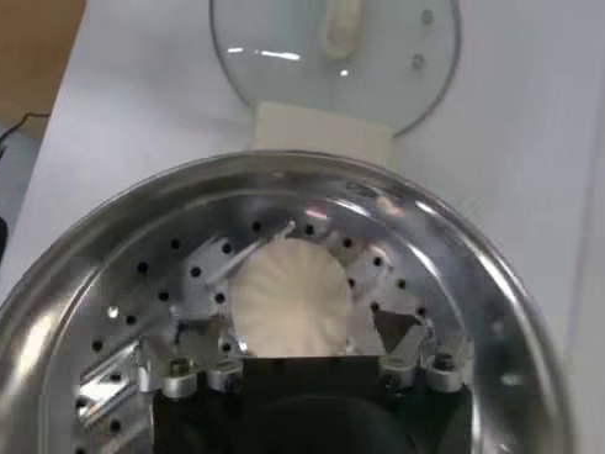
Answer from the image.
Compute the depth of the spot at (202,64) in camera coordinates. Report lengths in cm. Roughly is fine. It's 43 centimeters away.
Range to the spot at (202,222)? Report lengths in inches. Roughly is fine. The camera is 10 inches from the spot at (202,222).
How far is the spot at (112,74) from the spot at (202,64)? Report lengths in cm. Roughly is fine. Estimated: 9 centimeters.
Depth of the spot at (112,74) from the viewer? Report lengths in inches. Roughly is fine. I'd estimate 16 inches.
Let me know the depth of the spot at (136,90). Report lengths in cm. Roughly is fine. Looks like 42 centimeters.
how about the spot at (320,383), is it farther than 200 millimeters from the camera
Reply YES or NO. NO.
